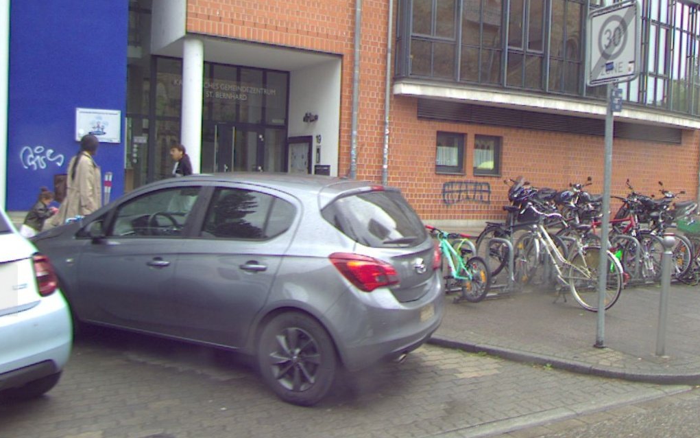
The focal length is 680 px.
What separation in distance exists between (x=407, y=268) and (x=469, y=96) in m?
12.6

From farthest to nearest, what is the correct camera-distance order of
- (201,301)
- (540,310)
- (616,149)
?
(616,149) → (540,310) → (201,301)

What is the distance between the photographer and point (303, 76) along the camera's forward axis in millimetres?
16818

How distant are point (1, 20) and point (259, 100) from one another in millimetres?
6554

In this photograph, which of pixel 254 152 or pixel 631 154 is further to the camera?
pixel 631 154

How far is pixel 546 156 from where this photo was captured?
18940mm

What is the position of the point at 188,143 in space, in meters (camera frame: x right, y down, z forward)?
(-3.32, -1.49, 13.76)

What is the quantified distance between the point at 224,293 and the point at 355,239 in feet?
3.43

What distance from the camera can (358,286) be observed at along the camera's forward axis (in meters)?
4.44

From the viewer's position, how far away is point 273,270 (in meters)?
4.58

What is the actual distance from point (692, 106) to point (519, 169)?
7.47 meters

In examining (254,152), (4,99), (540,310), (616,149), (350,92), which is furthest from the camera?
(616,149)

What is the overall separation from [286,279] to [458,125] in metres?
13.4

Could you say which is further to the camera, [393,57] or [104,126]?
[393,57]

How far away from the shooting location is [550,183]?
1917 cm

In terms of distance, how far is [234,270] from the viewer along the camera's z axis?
15.8 ft

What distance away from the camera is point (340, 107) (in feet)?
50.3

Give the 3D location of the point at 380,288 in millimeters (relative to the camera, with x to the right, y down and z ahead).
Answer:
(207, 449, 4565)

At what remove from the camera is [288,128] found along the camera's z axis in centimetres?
1755

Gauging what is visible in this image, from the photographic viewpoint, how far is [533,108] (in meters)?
18.6

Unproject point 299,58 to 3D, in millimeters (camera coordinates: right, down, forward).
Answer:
(-1233, -3733, 16239)

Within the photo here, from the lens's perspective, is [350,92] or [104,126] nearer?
[104,126]

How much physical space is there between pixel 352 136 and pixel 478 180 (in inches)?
161
